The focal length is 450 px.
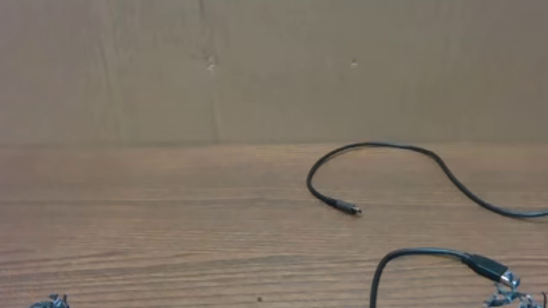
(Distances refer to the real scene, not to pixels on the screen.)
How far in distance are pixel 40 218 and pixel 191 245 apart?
0.619ft

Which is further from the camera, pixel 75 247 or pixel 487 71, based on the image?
pixel 487 71

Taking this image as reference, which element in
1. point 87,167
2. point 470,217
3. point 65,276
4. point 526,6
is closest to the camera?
point 65,276

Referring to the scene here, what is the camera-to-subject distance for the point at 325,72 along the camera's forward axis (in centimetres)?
59.7

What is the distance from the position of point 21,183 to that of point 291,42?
39.4cm

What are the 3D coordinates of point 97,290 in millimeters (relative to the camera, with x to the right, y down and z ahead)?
(-150, 116, 385)

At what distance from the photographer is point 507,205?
45.6 cm

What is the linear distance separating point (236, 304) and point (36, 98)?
1.611ft

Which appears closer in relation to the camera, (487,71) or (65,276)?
(65,276)

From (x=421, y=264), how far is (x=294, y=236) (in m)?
0.121

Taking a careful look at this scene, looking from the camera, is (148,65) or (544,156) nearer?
(544,156)

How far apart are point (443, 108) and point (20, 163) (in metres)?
0.593

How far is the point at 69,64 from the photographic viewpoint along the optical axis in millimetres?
643

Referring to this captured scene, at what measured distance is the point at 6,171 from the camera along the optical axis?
61.9 centimetres

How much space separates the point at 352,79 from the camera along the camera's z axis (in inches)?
23.44

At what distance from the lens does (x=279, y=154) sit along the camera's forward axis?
0.613 metres

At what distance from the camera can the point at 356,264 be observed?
0.390 metres

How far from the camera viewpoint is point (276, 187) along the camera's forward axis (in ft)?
1.730

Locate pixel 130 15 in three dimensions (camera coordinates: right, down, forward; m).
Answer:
(-0.189, -0.183, 0.604)

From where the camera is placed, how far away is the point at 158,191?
538mm

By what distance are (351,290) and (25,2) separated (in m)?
0.567

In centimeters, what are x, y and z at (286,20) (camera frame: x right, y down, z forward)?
(1.7, -17.2, 57.8)

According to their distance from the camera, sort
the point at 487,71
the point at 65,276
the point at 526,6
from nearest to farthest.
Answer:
the point at 65,276
the point at 526,6
the point at 487,71
